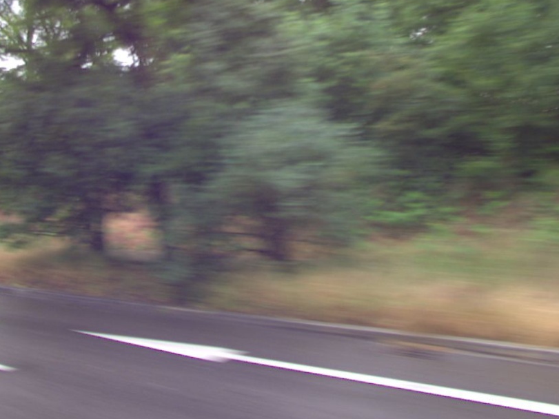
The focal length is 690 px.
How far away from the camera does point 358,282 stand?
314 inches

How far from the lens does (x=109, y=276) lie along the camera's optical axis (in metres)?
9.86

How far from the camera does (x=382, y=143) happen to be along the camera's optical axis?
949cm

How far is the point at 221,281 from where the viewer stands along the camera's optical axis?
939 cm

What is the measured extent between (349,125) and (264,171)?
6.90 feet

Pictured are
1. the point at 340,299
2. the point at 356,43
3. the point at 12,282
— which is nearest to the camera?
the point at 340,299

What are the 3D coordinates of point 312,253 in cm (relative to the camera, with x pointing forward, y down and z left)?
(1020, 61, -43)

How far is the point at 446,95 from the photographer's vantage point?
1451cm

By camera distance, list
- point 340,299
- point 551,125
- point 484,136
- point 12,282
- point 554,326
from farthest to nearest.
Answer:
point 484,136 > point 551,125 > point 12,282 > point 340,299 > point 554,326

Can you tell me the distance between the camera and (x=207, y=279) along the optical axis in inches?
372

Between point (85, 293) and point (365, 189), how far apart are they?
415cm

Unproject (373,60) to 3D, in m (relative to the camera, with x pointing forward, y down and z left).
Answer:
(15.11, -3.04, -1.90)

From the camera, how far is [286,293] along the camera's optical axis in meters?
8.30

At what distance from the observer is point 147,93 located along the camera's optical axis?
33.8 feet

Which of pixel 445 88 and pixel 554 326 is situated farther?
pixel 445 88

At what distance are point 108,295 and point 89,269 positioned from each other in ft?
2.96

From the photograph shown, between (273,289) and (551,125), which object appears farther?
(551,125)

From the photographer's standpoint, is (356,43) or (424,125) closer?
(424,125)

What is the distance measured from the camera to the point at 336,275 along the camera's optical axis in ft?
29.0

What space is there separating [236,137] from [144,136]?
1.39 metres

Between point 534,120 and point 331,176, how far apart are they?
6948 mm

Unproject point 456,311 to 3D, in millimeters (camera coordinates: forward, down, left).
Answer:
(7319, 965, -1687)

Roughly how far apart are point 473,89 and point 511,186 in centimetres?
203
